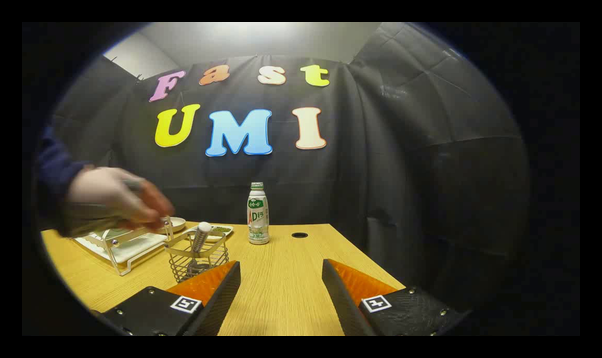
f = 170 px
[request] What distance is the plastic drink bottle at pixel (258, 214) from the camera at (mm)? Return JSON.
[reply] {"result_mm": 452}
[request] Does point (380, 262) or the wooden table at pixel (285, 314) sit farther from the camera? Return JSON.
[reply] {"result": "point (380, 262)"}
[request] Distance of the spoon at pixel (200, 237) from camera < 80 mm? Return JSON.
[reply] {"result": false}
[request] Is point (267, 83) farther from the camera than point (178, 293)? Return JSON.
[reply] {"result": true}
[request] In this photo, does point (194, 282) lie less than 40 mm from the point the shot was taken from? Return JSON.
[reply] {"result": false}
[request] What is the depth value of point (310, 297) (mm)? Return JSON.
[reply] {"result_mm": 194}
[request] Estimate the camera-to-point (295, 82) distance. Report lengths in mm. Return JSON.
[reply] {"result_mm": 914}
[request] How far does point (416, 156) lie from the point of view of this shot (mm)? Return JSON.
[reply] {"result_mm": 574}
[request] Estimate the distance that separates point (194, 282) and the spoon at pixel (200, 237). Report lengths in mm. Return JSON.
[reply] {"result_mm": 59}
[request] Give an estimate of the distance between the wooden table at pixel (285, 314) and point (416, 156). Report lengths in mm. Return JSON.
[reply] {"result_mm": 718}
